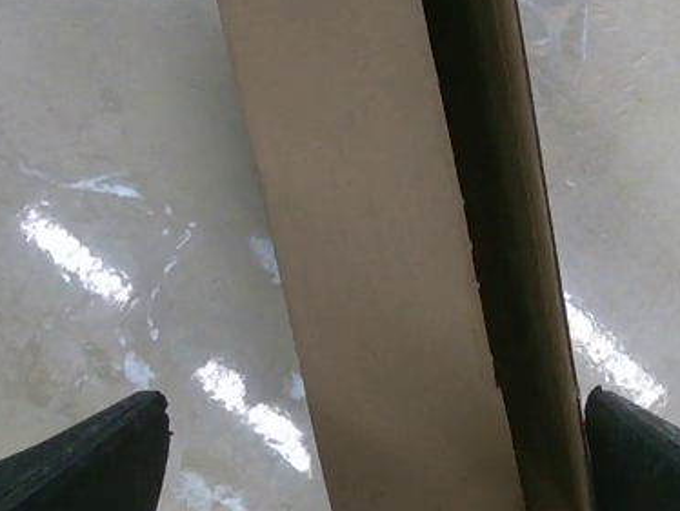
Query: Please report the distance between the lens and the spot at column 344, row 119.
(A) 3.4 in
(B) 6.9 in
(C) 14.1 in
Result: B
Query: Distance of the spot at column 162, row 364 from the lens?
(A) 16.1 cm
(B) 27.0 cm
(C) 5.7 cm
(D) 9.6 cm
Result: B
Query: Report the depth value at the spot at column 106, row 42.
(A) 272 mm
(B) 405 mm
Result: A
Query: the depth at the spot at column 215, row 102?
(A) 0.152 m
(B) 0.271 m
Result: B
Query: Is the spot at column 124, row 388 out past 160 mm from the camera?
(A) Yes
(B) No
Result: A
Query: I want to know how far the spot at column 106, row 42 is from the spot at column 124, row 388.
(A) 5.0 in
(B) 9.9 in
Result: A
